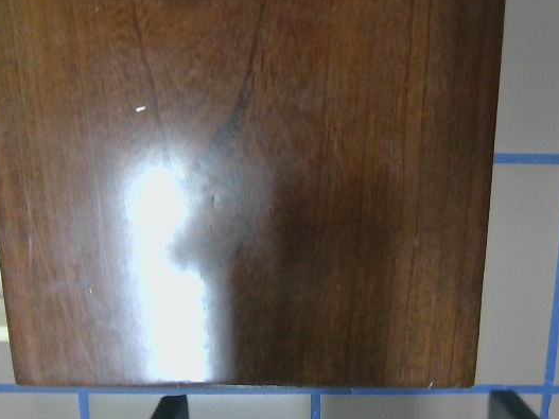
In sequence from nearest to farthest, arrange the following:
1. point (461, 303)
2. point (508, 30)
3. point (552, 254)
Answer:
point (461, 303) < point (508, 30) < point (552, 254)

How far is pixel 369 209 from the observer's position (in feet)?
0.836

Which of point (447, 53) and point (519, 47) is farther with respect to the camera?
point (519, 47)

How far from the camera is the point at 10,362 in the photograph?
0.507 meters

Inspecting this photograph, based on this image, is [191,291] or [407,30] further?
[191,291]

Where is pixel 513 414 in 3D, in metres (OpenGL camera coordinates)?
(0.061, -0.053, -0.124)

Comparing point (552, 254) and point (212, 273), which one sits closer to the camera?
point (212, 273)

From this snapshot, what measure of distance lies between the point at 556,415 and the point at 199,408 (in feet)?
1.233

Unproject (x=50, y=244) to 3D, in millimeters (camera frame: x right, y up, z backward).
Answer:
(-120, -19, -263)

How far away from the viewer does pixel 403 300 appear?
0.862ft

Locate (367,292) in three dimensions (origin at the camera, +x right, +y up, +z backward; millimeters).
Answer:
(48, -45, -263)

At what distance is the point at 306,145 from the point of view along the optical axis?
0.250m

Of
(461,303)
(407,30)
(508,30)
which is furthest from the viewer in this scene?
(508,30)

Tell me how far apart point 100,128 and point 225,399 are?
0.350 meters

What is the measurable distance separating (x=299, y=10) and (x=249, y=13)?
0.024 meters

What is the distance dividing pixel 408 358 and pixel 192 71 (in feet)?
0.623

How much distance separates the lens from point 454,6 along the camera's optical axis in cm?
23.7

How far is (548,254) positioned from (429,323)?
278 millimetres

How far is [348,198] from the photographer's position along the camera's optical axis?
0.835 ft

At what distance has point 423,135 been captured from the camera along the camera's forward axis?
24.7 centimetres

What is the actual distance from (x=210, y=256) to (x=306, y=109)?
9.1 centimetres

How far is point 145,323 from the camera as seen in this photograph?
0.883 ft

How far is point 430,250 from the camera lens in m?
0.258
